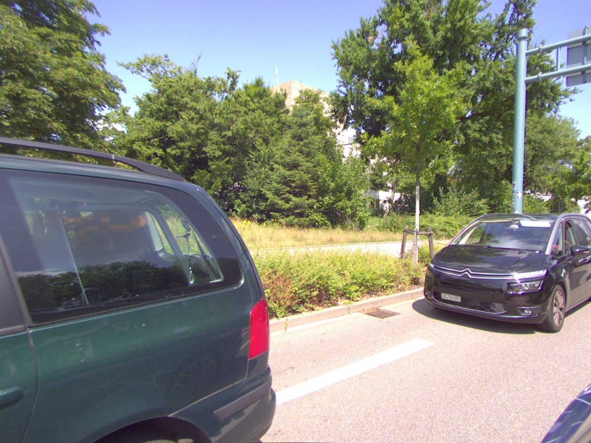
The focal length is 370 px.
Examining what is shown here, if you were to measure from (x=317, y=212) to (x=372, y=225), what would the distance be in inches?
166

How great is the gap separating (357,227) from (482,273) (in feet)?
49.2

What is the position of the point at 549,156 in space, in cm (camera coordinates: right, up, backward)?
(2487, 615, -3600)

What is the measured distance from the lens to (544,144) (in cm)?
3156

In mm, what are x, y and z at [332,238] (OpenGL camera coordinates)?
(1600, -690, -15695)

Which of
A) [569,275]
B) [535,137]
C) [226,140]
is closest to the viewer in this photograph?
[569,275]

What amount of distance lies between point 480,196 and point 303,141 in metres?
14.6

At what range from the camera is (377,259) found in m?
7.78

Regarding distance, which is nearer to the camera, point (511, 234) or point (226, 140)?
point (511, 234)

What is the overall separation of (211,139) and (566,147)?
3322 centimetres

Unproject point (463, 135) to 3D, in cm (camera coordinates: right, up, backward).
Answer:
(1050, 517, -2285)

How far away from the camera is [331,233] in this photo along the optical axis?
16.9 m

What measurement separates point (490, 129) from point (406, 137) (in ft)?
59.1

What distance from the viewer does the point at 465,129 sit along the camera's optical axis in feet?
77.5

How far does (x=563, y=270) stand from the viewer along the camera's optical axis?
16.9 ft

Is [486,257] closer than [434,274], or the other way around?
[486,257]

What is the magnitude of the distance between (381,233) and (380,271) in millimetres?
11888

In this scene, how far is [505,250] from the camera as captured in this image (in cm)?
530

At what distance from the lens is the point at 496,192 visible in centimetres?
2877

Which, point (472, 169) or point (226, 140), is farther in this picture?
point (472, 169)

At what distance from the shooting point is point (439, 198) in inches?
897

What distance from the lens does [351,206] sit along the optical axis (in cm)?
1901

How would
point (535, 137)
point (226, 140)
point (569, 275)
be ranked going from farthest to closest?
1. point (535, 137)
2. point (226, 140)
3. point (569, 275)
